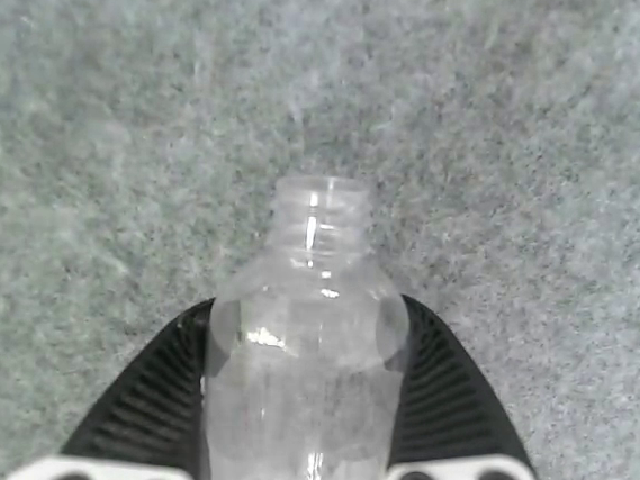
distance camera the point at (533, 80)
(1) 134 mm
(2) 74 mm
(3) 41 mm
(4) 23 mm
(1) 134 mm
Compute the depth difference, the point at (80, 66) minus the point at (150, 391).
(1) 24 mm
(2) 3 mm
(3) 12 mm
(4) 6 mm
(1) 24 mm
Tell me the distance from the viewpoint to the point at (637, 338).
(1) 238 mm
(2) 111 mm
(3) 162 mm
(3) 162 mm
